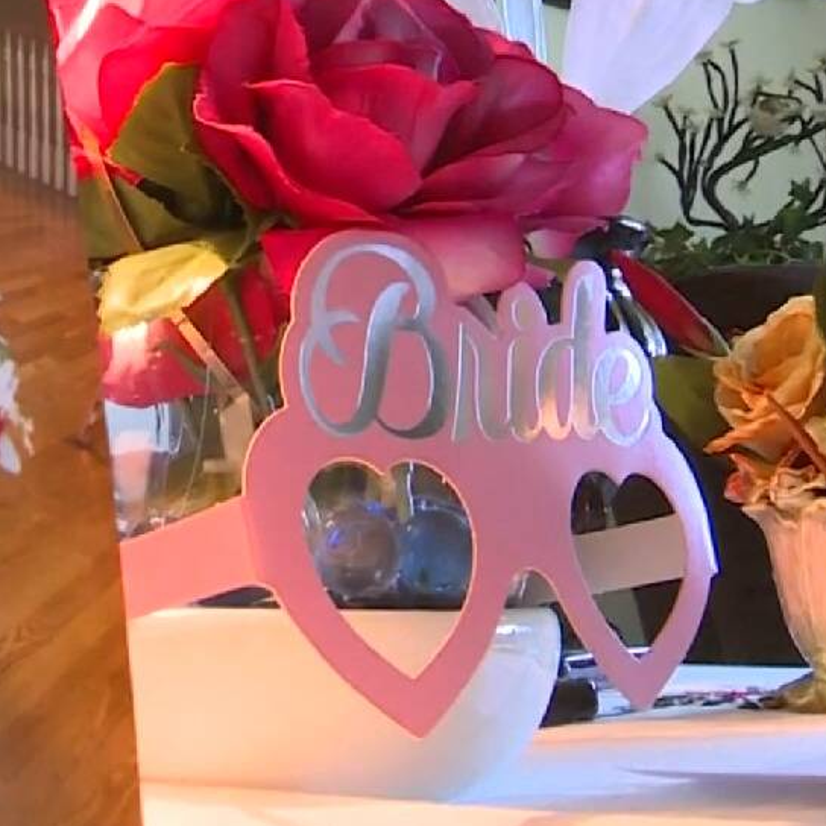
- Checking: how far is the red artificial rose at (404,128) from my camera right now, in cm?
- Roughly 85.0 cm from the viewpoint.
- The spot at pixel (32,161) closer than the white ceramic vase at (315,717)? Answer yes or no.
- Yes
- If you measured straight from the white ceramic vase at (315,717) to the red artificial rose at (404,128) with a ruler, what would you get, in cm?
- Best guess: 20.9 cm.
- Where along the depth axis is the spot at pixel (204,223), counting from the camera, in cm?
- The spot at pixel (204,223) sits about 88.6 cm away.
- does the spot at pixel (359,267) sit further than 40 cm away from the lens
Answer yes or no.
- Yes
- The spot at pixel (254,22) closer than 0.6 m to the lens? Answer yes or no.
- No
